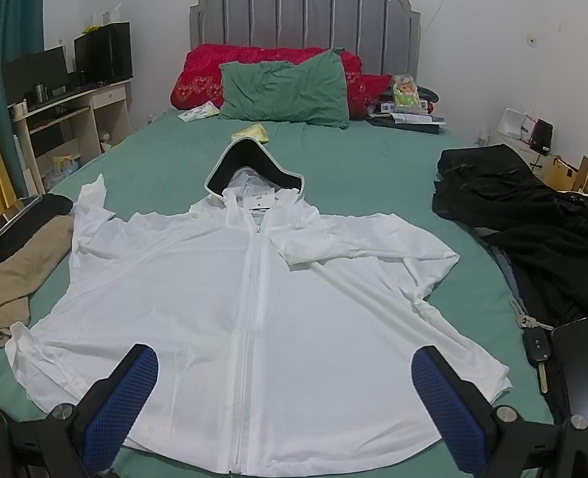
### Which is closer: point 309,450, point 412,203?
Point 309,450

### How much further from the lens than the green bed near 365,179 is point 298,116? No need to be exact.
466 mm

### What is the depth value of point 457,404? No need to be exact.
66 mm

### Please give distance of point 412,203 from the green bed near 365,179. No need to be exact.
147 mm

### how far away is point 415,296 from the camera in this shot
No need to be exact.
384 mm

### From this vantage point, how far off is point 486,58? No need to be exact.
1553 mm

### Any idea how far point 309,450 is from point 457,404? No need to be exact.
215 mm

